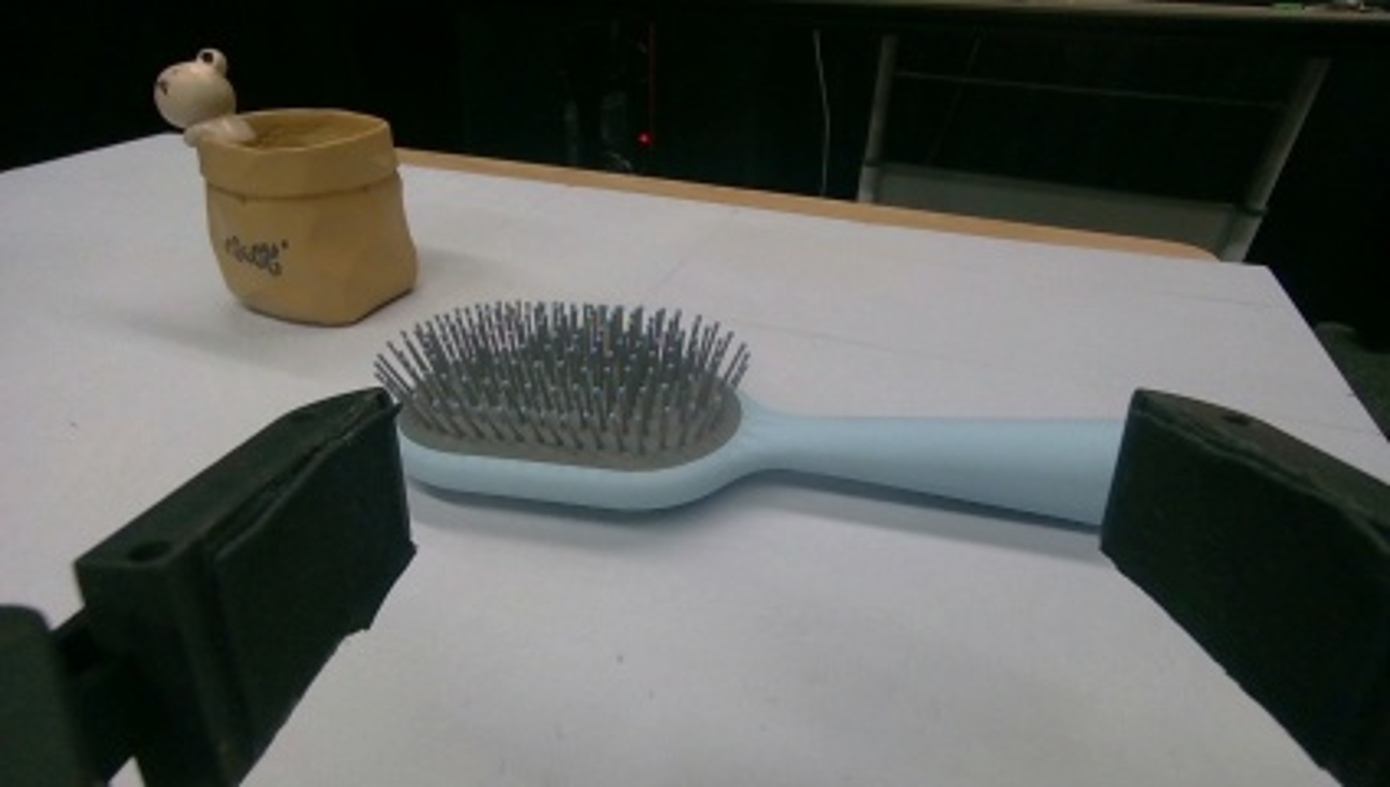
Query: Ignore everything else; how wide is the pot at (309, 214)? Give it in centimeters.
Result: 8
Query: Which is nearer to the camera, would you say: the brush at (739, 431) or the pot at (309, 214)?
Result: brush
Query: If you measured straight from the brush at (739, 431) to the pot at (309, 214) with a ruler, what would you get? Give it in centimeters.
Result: 20
